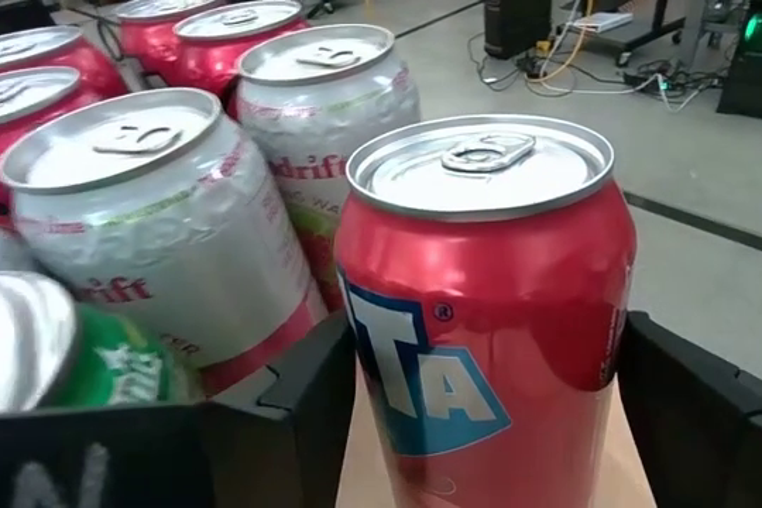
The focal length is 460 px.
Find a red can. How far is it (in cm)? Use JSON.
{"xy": [484, 305], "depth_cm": 7.6}
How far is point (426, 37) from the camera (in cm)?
333.9
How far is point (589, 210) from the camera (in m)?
0.08
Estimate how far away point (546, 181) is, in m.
0.08
